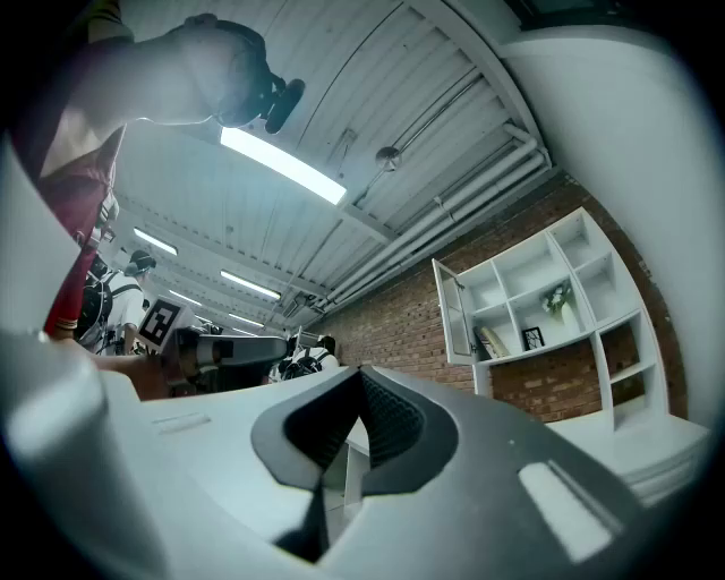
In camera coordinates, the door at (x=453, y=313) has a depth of 3 feet.
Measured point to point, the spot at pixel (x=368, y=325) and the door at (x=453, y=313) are 5 feet apart.
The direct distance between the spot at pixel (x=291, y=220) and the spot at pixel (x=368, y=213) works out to 3 feet.
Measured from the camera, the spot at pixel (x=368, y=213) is 6 feet away.
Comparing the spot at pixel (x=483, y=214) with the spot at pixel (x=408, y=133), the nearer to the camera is the spot at pixel (x=408, y=133).
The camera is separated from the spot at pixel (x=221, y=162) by 4 feet.
